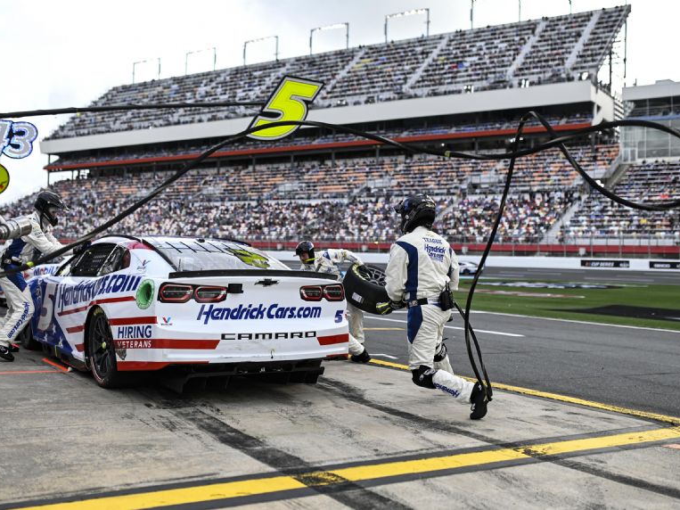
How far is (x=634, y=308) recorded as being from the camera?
1588cm

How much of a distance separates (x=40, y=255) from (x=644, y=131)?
4259 centimetres

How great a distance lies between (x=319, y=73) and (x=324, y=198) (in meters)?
20.4

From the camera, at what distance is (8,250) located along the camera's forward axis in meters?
7.30

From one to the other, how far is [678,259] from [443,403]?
31.1 metres

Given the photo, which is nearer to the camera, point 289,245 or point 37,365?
point 37,365

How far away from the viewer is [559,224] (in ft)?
126

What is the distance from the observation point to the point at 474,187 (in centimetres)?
4580

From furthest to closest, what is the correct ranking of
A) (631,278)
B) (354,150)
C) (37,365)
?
1. (354,150)
2. (631,278)
3. (37,365)

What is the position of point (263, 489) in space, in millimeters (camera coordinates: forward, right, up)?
(3474, -383, -1169)

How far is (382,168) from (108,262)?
47980 mm

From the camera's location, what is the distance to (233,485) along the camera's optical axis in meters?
3.52

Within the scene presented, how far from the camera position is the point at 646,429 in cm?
501

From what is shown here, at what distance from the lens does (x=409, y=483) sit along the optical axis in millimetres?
3614

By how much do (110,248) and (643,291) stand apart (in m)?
19.3

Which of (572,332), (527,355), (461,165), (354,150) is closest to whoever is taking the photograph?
(527,355)

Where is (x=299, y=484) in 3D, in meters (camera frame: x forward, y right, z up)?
(3.56, -0.21, -1.17)

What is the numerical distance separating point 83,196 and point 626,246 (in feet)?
176

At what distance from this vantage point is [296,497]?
3.37m

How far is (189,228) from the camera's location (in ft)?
179

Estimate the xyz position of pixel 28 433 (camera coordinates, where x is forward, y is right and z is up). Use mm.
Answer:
(4328, -1944, -1117)

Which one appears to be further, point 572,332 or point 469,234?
point 469,234

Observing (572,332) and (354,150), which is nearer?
(572,332)
